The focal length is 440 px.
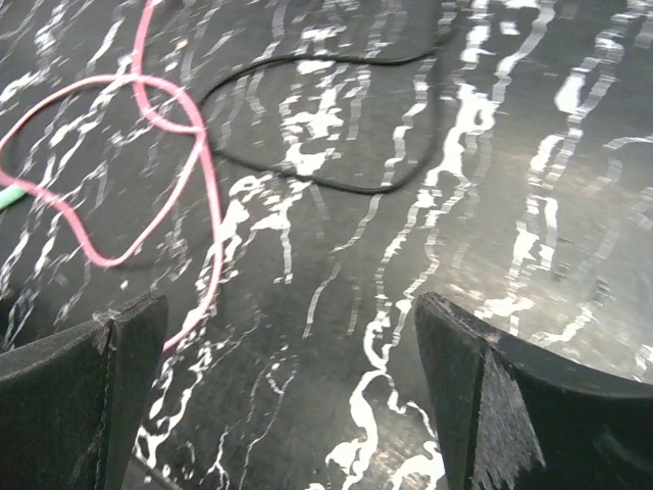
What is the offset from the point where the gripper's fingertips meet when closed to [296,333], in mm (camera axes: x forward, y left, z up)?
(145, 7, -39)

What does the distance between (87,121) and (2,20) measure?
22.1 centimetres

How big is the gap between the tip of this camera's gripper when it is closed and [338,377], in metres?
0.15

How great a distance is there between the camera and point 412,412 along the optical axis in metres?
0.26

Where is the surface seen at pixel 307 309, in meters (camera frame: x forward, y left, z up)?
(0.295, 0.013, -0.043)

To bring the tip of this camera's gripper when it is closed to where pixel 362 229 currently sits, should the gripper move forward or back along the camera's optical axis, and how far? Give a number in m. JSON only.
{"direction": "forward", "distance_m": 0.149}

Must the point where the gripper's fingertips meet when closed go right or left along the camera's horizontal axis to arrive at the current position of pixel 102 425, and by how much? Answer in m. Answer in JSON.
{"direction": "left", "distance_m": 0.039}

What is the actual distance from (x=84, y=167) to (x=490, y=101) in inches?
13.48

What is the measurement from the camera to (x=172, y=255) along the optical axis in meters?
0.34

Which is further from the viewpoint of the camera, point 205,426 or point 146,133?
point 146,133

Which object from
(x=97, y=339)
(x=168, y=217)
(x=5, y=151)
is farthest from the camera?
(x=5, y=151)

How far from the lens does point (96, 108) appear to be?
1.333ft

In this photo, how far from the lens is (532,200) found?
0.887 ft

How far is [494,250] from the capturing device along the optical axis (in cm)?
26.9

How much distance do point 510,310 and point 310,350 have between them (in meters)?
0.12

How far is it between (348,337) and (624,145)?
7.86 inches

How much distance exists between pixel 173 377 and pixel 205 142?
18.4 cm

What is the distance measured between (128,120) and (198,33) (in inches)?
3.96

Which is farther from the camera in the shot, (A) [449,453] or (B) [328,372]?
(B) [328,372]

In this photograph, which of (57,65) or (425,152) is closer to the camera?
(425,152)

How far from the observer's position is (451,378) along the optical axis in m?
0.11

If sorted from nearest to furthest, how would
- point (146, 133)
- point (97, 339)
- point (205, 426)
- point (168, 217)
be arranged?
point (97, 339) < point (205, 426) < point (168, 217) < point (146, 133)

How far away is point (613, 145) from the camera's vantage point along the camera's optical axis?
0.868 ft

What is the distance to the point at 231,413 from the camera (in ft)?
0.96

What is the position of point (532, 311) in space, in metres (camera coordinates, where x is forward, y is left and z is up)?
(0.255, -0.117, -0.038)

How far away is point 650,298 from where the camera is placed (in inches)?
9.43

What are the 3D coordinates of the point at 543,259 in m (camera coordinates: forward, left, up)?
(0.260, -0.126, -0.009)
